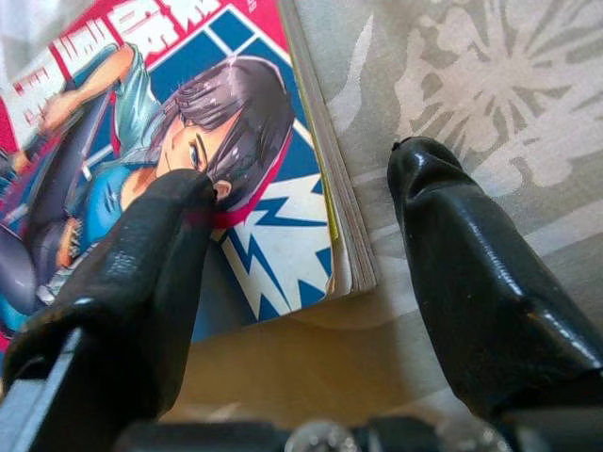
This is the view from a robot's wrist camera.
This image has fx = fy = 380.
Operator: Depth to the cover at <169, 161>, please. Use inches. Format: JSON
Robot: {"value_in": 4.7}
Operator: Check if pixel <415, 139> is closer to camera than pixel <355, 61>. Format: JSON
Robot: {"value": true}
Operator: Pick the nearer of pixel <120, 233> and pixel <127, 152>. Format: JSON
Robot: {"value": "pixel <120, 233>"}
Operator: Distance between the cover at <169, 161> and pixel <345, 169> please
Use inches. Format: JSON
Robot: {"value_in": 2.2}
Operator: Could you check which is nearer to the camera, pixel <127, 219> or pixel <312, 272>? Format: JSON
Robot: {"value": "pixel <127, 219>"}
